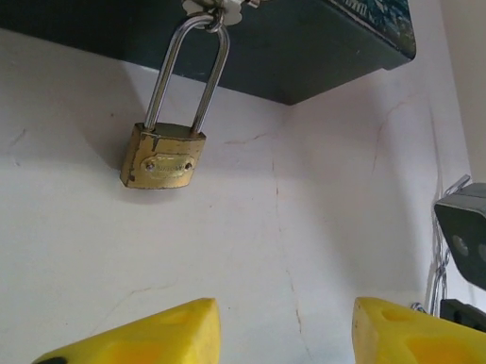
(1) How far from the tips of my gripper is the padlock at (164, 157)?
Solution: 8.5 cm.
